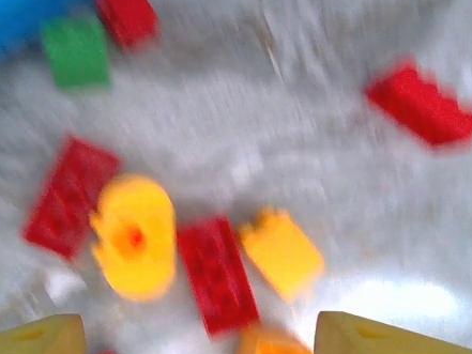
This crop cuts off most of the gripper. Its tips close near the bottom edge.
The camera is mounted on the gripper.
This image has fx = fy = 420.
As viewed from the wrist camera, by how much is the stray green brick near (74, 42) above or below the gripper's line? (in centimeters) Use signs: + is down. -4.0
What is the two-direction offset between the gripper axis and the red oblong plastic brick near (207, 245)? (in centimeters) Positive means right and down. 0.5, 6.6
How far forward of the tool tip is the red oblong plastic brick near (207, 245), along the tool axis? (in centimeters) 13.2
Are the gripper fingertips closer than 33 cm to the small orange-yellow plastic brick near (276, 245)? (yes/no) yes
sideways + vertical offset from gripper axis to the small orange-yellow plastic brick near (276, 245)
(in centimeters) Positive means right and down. 4.4, 6.2
